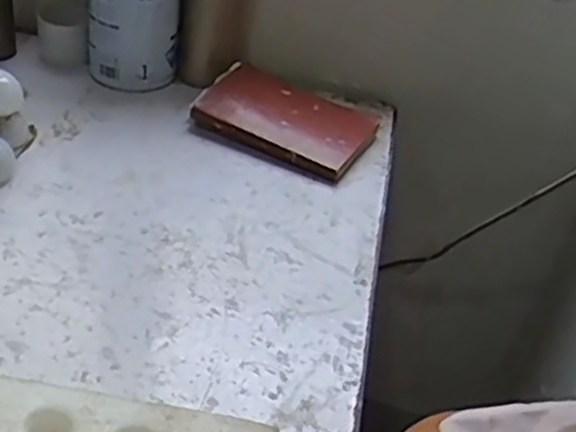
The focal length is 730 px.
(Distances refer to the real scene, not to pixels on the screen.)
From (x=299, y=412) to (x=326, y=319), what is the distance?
4.74 inches

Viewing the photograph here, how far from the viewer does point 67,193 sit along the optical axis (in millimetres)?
805

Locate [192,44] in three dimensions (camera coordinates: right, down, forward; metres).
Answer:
(-0.134, -0.235, 1.019)

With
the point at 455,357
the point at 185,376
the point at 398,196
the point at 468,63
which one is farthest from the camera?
the point at 455,357

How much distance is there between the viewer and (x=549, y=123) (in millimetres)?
1039

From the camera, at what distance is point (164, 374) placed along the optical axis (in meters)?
0.621

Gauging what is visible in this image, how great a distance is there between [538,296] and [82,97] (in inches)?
29.97

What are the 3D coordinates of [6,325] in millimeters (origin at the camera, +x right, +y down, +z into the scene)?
(-257, 99, 635)

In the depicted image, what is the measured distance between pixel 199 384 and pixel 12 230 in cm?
27.6

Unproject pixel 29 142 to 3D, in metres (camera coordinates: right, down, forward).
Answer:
(-0.311, -0.089, 0.856)

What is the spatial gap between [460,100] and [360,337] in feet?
1.516

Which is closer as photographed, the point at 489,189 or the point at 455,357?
the point at 489,189

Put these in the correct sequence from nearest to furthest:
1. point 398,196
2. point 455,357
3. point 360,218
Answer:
point 360,218 → point 398,196 → point 455,357

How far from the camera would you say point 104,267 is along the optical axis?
715mm

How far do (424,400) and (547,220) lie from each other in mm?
443

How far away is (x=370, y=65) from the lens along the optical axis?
3.410 ft

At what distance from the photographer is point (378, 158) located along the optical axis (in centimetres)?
96.2

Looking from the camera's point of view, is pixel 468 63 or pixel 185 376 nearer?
pixel 185 376

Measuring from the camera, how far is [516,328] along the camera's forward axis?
49.23 inches

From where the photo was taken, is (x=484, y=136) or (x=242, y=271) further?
(x=484, y=136)

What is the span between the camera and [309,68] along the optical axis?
1048 millimetres

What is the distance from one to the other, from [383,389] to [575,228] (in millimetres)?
476

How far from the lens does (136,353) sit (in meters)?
0.635
